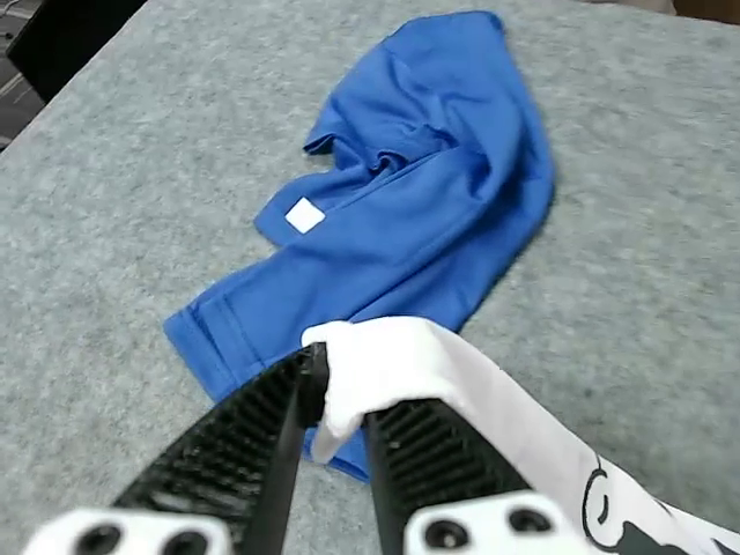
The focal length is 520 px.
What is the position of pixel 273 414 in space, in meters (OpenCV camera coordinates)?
(-0.016, 0.028, 0.105)

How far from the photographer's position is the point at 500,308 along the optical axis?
10.93 inches

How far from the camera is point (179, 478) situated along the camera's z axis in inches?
3.43

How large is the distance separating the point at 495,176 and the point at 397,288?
8.0cm

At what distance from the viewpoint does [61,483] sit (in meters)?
0.281

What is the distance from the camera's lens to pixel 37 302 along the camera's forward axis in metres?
0.346

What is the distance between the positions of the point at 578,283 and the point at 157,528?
9.77 inches

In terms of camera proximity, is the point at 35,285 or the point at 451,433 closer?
the point at 451,433

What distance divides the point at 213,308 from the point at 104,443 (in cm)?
9.2

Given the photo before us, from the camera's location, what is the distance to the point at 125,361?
30.9 centimetres

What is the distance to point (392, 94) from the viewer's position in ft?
1.131

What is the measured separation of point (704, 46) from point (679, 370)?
20.7cm

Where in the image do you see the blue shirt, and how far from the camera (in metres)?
(428, 185), 0.282 metres

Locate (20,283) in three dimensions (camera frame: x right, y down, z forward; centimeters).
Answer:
(-22.6, 0.9, 35.8)

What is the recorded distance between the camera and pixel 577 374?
0.254 m

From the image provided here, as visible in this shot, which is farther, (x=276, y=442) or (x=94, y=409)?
(x=94, y=409)

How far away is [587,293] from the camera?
271mm

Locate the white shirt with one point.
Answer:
(452, 369)

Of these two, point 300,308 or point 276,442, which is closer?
point 276,442
